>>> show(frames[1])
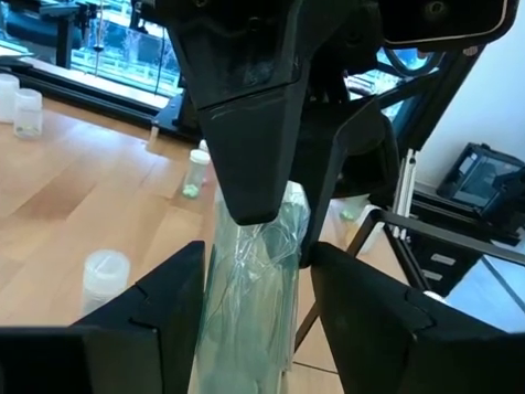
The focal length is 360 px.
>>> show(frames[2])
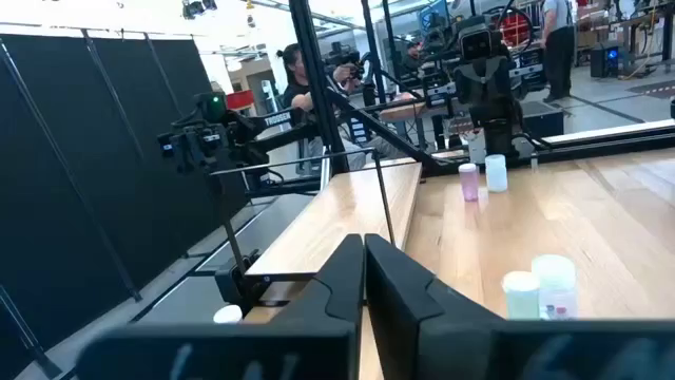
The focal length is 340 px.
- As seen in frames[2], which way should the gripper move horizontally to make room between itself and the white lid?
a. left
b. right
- a
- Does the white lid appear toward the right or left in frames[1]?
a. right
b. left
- b
